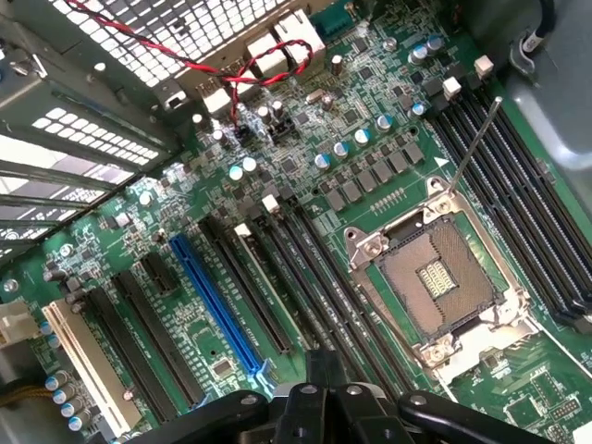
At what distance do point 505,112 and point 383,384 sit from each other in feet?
0.565

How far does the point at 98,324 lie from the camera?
22.0cm

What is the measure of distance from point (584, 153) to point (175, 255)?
0.761ft

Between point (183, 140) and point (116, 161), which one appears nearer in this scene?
point (116, 161)

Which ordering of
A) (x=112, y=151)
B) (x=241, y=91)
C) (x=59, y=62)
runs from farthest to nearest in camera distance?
1. (x=241, y=91)
2. (x=112, y=151)
3. (x=59, y=62)

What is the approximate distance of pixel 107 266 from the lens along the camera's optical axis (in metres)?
0.220

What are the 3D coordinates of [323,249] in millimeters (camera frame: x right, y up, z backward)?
(16, -13, -209)

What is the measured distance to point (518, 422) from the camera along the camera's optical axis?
20.8 cm

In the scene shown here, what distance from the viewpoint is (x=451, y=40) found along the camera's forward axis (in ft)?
0.688

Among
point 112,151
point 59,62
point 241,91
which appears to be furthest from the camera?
point 241,91

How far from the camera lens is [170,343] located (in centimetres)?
21.7

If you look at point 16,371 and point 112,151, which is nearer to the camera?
point 112,151

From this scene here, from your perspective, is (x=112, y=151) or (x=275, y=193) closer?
(x=112, y=151)

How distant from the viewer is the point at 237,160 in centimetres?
21.7

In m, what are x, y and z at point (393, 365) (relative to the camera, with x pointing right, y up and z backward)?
(0.056, -0.080, -0.207)

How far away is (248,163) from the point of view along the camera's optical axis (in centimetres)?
20.7

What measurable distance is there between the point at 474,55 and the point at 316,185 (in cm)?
11.9

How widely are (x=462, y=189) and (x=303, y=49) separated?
0.117 m

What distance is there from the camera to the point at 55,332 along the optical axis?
0.206 metres

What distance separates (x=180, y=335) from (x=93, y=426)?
0.255 ft

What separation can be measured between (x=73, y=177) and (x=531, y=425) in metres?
0.282

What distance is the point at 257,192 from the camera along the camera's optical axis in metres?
0.216

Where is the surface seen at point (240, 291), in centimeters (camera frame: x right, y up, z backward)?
(-3.1, -3.7, -20.4)
